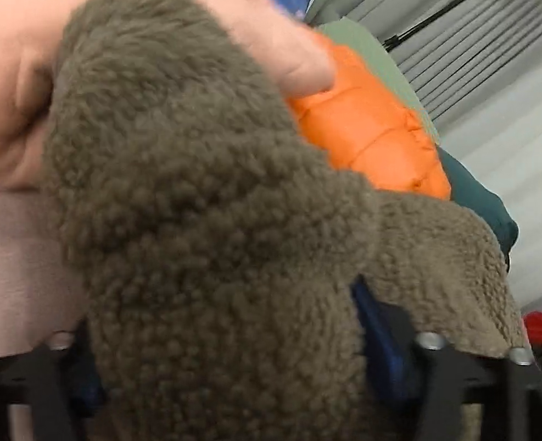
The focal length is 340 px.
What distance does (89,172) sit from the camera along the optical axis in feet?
0.224

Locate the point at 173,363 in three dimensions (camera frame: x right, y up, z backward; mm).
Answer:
(-20, -30, -66)

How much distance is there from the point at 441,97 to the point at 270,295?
1.199m

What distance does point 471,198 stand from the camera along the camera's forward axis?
41.1 centimetres

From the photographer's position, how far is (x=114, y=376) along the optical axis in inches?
2.62

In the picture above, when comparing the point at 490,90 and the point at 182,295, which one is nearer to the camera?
the point at 182,295

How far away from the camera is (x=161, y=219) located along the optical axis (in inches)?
2.68

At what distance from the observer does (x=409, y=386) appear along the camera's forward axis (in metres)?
0.068

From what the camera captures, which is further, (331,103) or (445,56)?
(445,56)

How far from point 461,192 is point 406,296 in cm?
39.5

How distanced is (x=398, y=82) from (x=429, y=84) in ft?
0.518

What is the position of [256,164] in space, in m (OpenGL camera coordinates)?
(-0.003, 0.012, -0.073)

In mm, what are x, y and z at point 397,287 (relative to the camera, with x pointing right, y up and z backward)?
(40, -22, -102)

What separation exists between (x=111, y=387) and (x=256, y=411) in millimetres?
34

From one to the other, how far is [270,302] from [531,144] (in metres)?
1.201

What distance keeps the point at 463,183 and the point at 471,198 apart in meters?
0.026

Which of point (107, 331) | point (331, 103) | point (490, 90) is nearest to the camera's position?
point (107, 331)

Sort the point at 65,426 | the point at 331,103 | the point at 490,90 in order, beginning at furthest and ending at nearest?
the point at 490,90 → the point at 331,103 → the point at 65,426

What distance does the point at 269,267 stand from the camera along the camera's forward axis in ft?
0.246

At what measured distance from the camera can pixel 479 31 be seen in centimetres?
88.9

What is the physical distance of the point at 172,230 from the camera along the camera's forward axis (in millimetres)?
69

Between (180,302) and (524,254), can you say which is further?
(524,254)

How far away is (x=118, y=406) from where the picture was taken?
0.216ft
